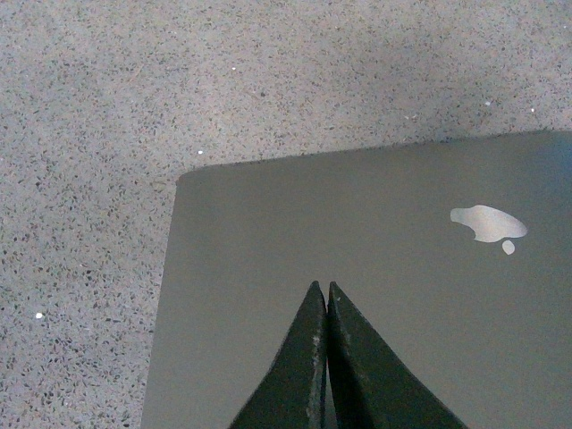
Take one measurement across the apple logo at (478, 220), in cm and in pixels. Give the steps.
Physical size ≈ 4.7 cm
Edge pixels: (452, 209), (517, 238)
Apparent size = √((517 − 452)² + (238 − 209)²) = 71 px
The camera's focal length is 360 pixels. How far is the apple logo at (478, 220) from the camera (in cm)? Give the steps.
Distance = focal length × physical size / apparent size = 360 × 4.7 / 71 = 23.8 cm
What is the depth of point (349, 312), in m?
0.08
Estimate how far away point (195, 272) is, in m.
0.22
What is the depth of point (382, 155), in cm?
25.6
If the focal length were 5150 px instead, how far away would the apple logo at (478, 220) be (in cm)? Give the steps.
Distance = focal length × physical size / apparent size = 5150 × 4.7 / 71 = 340.9 cm
